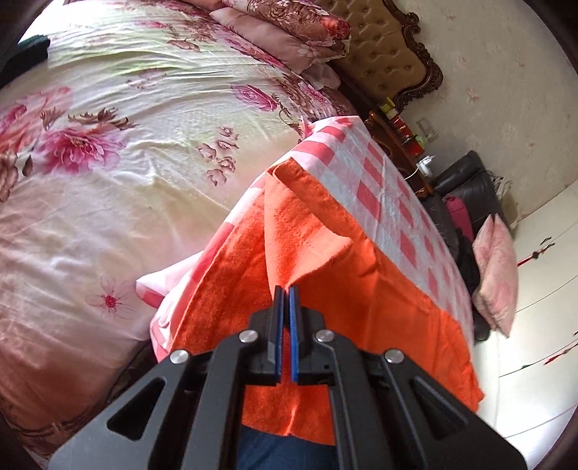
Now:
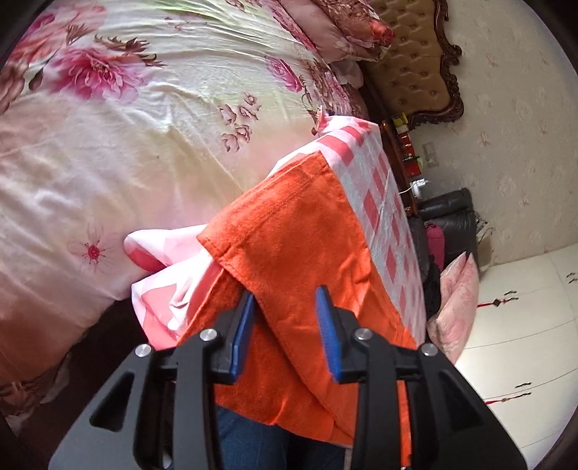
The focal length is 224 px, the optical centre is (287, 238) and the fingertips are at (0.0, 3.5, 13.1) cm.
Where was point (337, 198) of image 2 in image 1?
[318, 198]
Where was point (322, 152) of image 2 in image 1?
[295, 158]
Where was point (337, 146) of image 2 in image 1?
[313, 149]
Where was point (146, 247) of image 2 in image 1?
[153, 288]
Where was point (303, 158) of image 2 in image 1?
[273, 169]
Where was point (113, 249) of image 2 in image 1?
[127, 296]
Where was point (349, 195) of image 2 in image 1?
[335, 191]
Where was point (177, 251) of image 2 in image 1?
[175, 283]
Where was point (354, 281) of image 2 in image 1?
[358, 275]
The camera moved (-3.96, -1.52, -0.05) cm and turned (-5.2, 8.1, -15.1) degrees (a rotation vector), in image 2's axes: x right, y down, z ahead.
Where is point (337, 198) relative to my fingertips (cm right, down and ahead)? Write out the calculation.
Match in image 1: (318, 198)
Lens distortion: small
Without the rotation = (318, 198) rotated by (5.2, -8.1, 15.1) degrees = (299, 183)
Shift in x = 299 - 337 = -38 px
Pixels from centre = 299 - 287 = 12 px
Depth = (focal length × move right - pixels from centre × move ahead) / shift = (224 × (-3.96) - 12 × (-0.05)) / (-38) = (-887.04 - (-0.6)) / (-38) = -886.44 / (-38) = 23.3 cm
Right of the camera ≈ 5.3 cm
Down from the camera ≈ -4.3 cm
From the fingertips = (right, down, depth) - fingertips = (5.3, -4.3, 23.3) - (0.0, 3.5, 13.1) = (5.3, -7.8, 10.2) cm
If I closed now, would that point be between the fingertips? no
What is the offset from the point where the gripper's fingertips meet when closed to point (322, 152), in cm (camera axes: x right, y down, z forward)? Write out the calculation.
Match in image 1: (295, 158)
Lens distortion: small
Without the rotation = (295, 158) rotated by (5.2, -8.1, 15.1) degrees = (287, 135)
Shift in x = 287 - 322 = -35 px
Pixels from centre = 287 - 287 = 0 px
Depth = (focal length × move right - pixels from centre × move ahead) / shift = (224 × (-3.96) - 0 × (-0.05)) / (-35) = (-887.04 - 0) / (-35) = -887.04 / (-35) = 25.3 cm
Right of the camera ≈ 4.2 cm
Down from the camera ≈ -10.2 cm
From the fingertips = (right, down, depth) - fingertips = (4.2, -10.2, 25.3) - (0.0, 3.5, 13.1) = (4.2, -13.7, 12.2) cm
If I closed now, would that point be between the fingertips? no
